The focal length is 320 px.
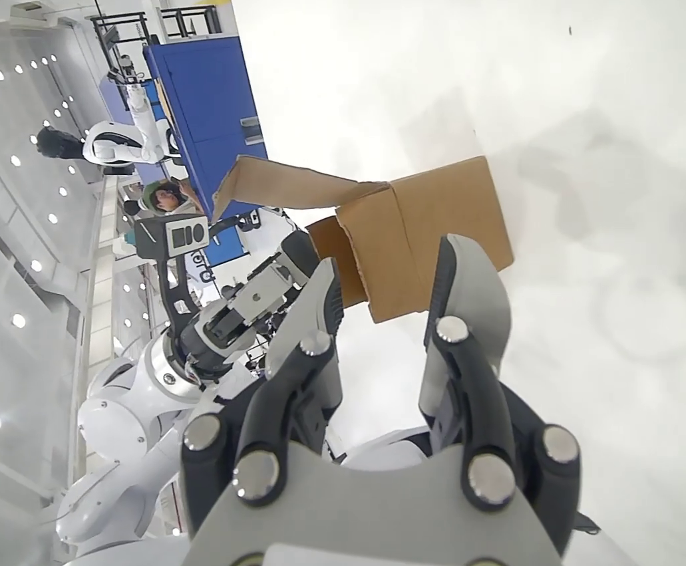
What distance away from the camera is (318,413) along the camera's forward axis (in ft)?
0.283

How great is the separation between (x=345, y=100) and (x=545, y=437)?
337mm

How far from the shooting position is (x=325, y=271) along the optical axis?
0.384ft

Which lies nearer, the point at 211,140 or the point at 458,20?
the point at 458,20

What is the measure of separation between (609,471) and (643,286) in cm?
15.7

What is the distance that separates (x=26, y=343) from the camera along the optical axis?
153.41 inches

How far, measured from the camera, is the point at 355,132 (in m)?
0.326

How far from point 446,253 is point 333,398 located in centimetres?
6.1

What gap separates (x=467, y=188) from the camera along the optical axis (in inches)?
7.70

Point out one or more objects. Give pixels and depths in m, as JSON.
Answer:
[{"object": "carton", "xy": [438, 211], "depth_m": 0.190}]

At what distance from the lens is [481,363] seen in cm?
7.3

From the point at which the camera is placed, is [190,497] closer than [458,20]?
Yes

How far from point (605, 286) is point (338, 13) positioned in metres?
0.308

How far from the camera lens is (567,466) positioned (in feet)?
0.200

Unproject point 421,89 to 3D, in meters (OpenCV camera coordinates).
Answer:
(0.060, -0.146, 0.225)

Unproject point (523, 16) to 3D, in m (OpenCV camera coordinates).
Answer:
(0.094, -0.138, 0.146)

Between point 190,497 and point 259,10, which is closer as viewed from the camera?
point 190,497

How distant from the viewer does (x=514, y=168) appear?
18.8 cm
